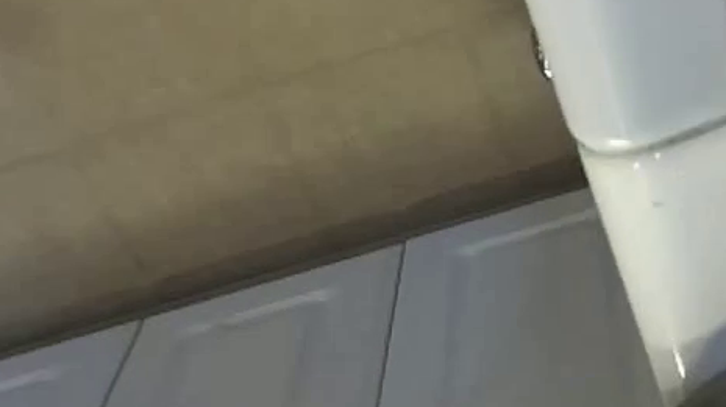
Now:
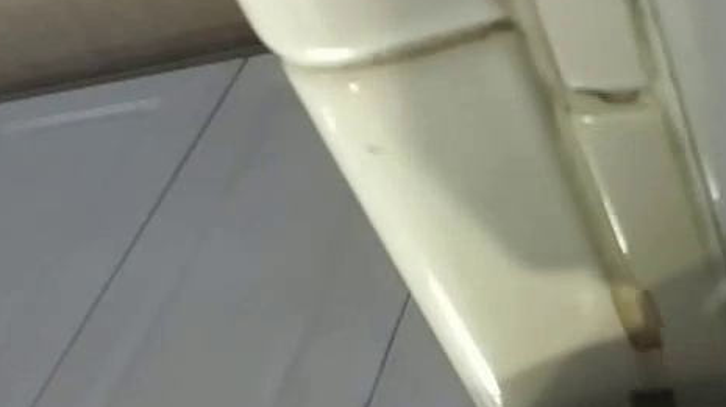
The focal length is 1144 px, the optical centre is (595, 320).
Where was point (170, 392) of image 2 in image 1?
out of view
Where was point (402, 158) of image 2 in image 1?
[670, 210]
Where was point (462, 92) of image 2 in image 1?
[721, 159]
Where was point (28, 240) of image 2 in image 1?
out of view
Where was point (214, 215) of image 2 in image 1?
out of view
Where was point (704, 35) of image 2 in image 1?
out of view
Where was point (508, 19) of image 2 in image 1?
out of view
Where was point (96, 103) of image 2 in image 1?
out of view
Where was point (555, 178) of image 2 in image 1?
out of view
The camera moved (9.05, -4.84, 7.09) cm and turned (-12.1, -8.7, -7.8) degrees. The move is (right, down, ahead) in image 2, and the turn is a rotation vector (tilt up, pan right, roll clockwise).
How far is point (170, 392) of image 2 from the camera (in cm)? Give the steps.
In image 1: out of view, so can't triangulate
Estimated depth ≈ 83.6 cm
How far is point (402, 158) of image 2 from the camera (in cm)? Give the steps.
In image 1: (670, 210)
Lens distortion: small
Corrected for the turn = (670, 210) rotated by (12.1, 8.7, 7.8) degrees = (888, -23)
Parallax in x = 888 − 402 = 486 px
Pixels from centre = 888 − 595 = 293 px
Depth = (focal length × move right − pixels from centre × move ahead) ÷ parallax = (1144 × 9.05 − 293 × 7.09) ÷ 486 = (10353.2 − 2077.37) ÷ 486 = 8275.83 ÷ 486 = 17.0 cm
